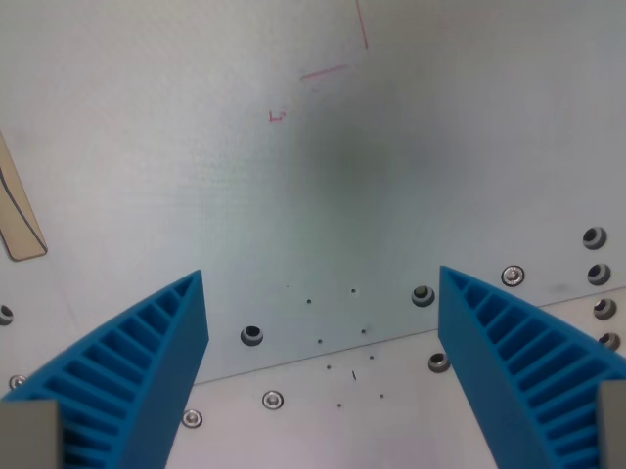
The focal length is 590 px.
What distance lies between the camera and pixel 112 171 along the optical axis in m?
0.44

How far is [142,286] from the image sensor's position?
0.47 meters

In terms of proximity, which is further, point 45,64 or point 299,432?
point 299,432

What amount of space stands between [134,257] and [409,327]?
0.23 m

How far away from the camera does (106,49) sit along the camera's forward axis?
0.41m

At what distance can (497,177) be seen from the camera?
443mm

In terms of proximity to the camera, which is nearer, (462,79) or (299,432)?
(462,79)

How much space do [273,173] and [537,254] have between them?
214 millimetres

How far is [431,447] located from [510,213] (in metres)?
0.22

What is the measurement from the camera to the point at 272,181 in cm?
44.3

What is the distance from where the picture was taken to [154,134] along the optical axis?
43.0 cm

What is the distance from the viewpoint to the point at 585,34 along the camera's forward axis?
410 mm

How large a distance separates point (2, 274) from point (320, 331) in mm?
253

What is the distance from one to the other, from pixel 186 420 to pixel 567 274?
0.34m

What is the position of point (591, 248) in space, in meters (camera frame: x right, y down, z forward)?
(0.214, 0.001, 0.462)

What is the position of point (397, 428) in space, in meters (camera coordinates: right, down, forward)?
(0.072, 0.157, 0.518)

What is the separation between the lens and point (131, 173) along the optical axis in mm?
440

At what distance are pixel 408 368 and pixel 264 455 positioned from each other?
15.1 cm

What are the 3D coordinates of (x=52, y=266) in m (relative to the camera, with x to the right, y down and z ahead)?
(-0.203, 0.014, 0.465)

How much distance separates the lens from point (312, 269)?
467 millimetres

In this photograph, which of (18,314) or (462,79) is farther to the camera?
(18,314)
